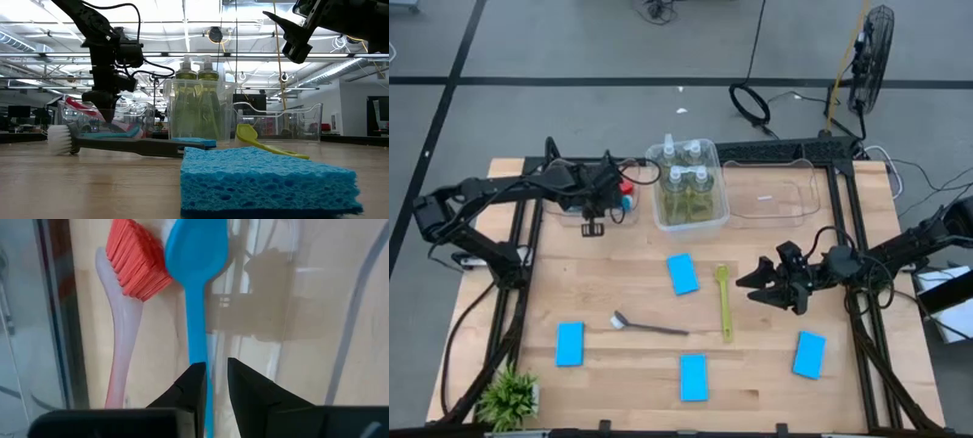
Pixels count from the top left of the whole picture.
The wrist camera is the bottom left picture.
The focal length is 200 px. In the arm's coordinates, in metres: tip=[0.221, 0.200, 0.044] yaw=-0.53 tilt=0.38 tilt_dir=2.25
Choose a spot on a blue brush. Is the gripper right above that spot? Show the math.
Blue brush: pixel (195, 273)
Going straight down, the gripper lands at: (230, 342)
Offset right in the picture ≈ -0.020 m
Offset up in the picture ≈ 0.051 m
Picture right, in the arm's axes = (cos(yaw), sin(yaw)) = (cos(-0.53), sin(-0.53)) = (0.863, -0.506)
Picture up, in the arm's axes = (-sin(yaw), cos(yaw)) = (0.506, 0.863)
Move = offset right × picture right + offset up × picture up = -0.020 × (0.863, -0.506) + 0.051 × (0.506, 0.863) = (0.009, 0.054) m
New position = tip + move = (0.221, 0.200) + (0.009, 0.054) = (0.230, 0.254) m
Distance to move = √(0.009² + 0.054²) = 0.055 m
Lined up (within 0.02 m)? 0.055 ≥ 0.02, so no
